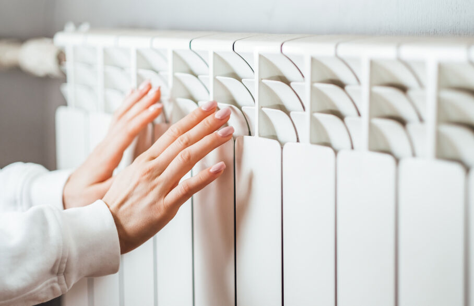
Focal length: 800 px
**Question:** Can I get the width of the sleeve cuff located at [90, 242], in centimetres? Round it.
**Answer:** Approximately 8cm.

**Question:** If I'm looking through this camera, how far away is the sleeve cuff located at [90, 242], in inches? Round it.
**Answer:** Roughly 33in.

